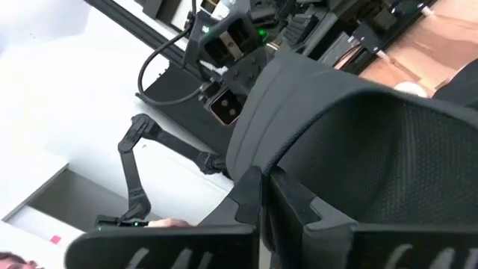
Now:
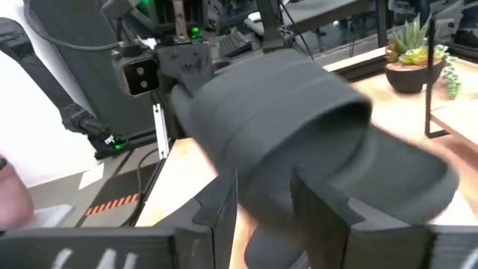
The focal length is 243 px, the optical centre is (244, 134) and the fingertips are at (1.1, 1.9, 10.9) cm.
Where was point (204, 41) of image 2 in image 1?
[268, 42]
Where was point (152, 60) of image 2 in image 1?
[229, 89]
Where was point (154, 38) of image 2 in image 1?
[224, 66]
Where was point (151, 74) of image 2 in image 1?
[234, 101]
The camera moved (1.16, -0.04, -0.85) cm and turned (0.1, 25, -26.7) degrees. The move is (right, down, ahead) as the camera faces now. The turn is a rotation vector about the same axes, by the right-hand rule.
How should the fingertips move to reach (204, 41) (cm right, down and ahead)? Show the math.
Same point in image 1: (268, 42)
Lens distortion: small
With the camera's turn undone = (268, 42) rotated by (-0.1, -25, 26.7) degrees = (204, 37)
Shift in y = 37 - 41 = -4 px, too small to triangulate
Estimated depth ≈ 25.6 cm
Right of the camera = (x - centre x) × depth / focal length = (204 - 244) × 25.6 / 243 = -4.2 cm
Down from the camera = (y - centre y) × depth / focal length = (41 - 134) × 25.6 / 243 = -9.8 cm
Offset = (right, down, depth) - fingertips = (-4.2, -9.8, 25.6) - (1.1, 1.9, 10.9) = (-5.3, -11.7, 14.7) cm
Between the fingers? no
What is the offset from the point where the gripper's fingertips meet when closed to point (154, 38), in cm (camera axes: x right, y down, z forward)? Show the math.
Same point in image 1: (224, 66)
Lens distortion: small
With the camera's turn undone = (224, 66) rotated by (-0.1, -25, 26.7) degrees = (149, 31)
Shift in y = 31 - 38 = -7 px, too small to triangulate
Estimated depth ≈ 26.3 cm
Right of the camera = (x - centre x) × depth / focal length = (154 - 244) × 26.3 / 243 = -9.7 cm
Down from the camera = (y - centre y) × depth / focal length = (38 - 134) × 26.3 / 243 = -10.4 cm
Offset = (right, down, depth) - fingertips = (-9.7, -10.4, 26.3) - (1.1, 1.9, 10.9) = (-10.8, -12.3, 15.4) cm
Between the fingers? no
